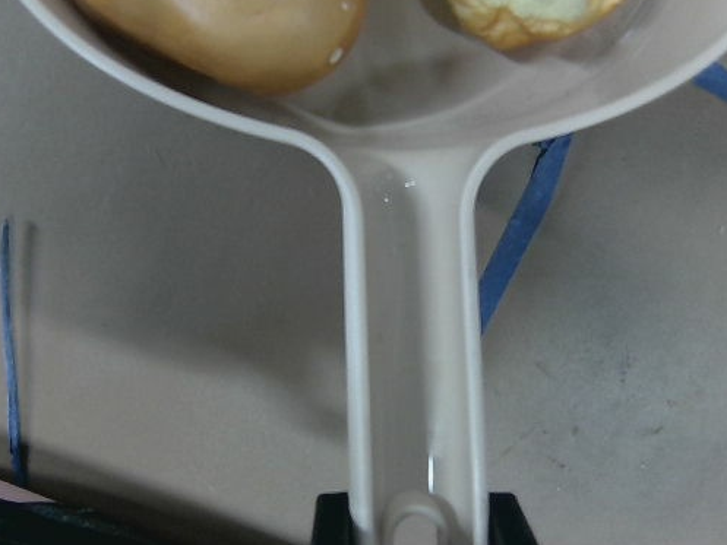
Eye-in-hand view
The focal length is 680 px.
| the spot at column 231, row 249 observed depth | 24 centimeters |
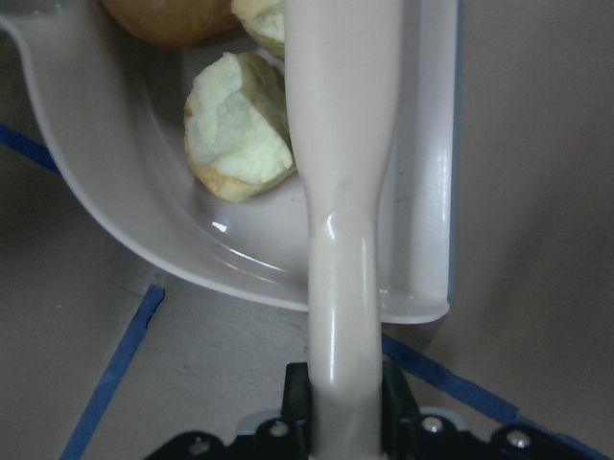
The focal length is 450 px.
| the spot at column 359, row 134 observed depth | 15 centimeters |
